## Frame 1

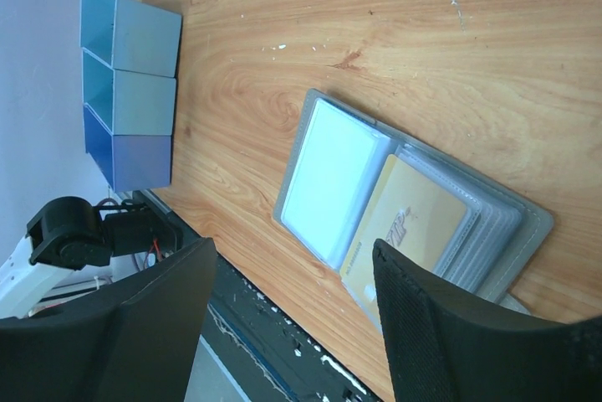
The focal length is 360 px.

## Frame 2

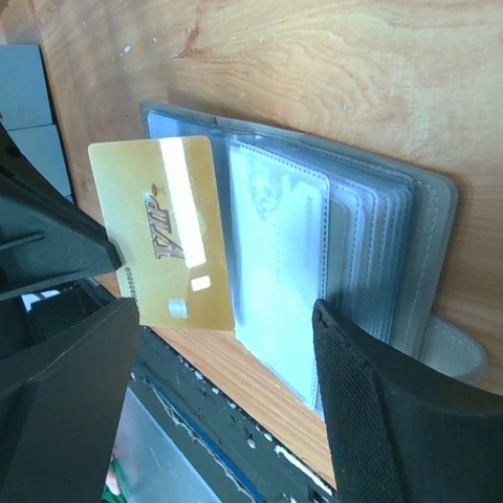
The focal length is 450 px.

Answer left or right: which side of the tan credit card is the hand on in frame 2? right
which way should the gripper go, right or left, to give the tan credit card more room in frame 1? left
